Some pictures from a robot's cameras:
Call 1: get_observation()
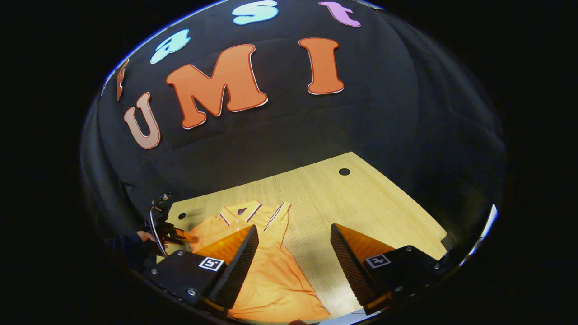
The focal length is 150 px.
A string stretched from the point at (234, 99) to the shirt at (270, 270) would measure 622 millimetres.
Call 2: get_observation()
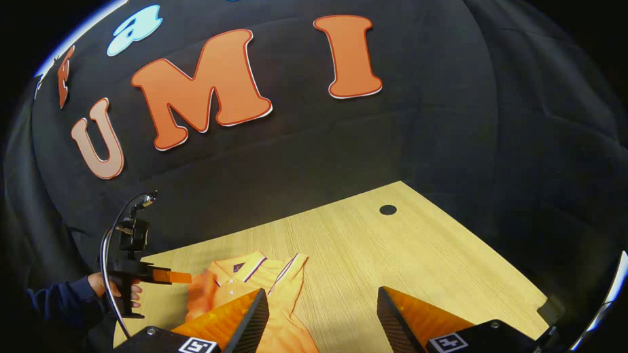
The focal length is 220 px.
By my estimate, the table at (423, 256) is 417 millimetres from the camera.
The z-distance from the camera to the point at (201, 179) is 589 millimetres.
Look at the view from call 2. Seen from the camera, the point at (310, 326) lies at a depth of 310 millimetres.
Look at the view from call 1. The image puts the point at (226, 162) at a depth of 598 millimetres.
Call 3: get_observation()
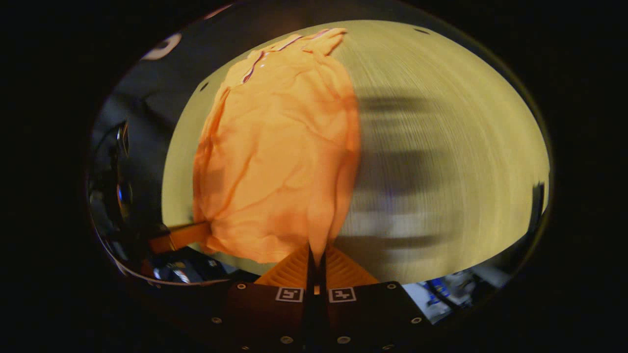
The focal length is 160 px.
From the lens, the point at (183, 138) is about 321 millimetres away.
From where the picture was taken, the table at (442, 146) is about 112 millimetres away.
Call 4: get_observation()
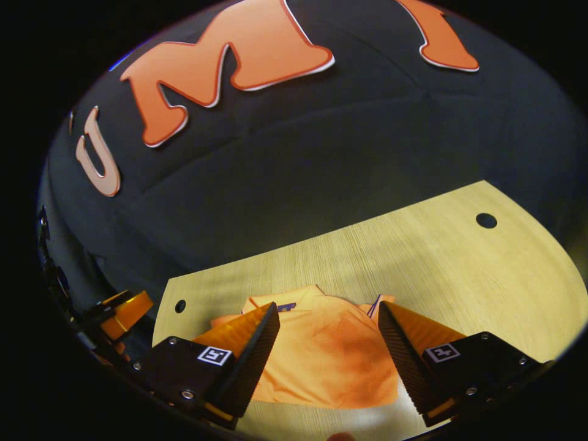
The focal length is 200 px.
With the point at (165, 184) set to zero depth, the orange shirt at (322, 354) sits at -121 millimetres.
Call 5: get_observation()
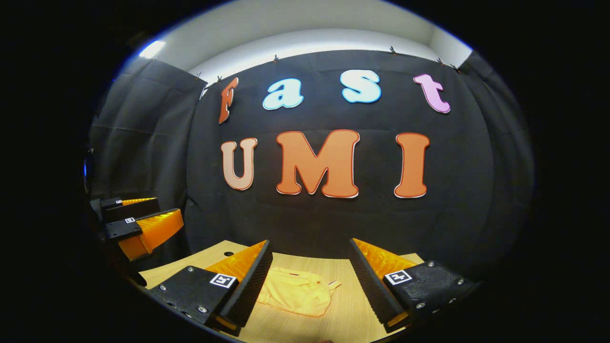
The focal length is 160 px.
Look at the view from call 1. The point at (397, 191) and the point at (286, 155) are 506 millimetres apart.
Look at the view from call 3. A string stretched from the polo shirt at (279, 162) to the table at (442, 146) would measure 169 millimetres.
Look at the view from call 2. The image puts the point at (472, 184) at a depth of 753 millimetres.
